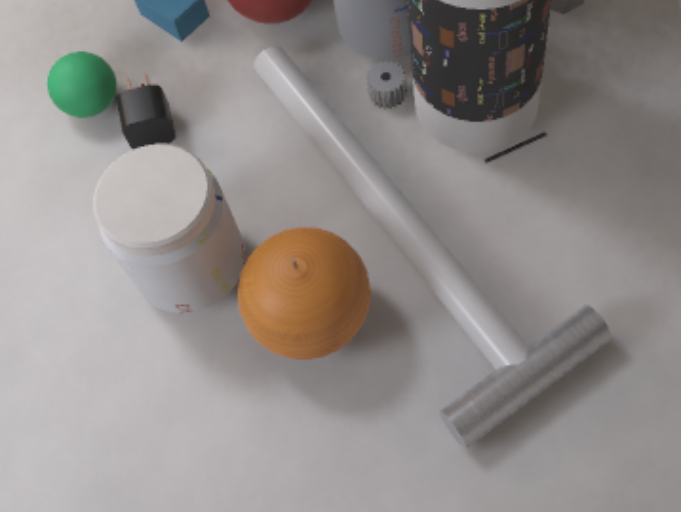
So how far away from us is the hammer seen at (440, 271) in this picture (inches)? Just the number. 24.4
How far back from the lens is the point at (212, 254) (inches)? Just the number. 23.6
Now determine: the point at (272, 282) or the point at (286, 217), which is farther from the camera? point at (286, 217)
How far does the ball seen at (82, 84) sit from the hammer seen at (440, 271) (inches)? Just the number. 10.9
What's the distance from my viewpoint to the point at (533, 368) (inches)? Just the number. 23.0
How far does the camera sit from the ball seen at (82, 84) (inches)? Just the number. 27.1
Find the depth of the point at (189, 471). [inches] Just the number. 24.0
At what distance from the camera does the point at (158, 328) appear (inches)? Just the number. 25.6
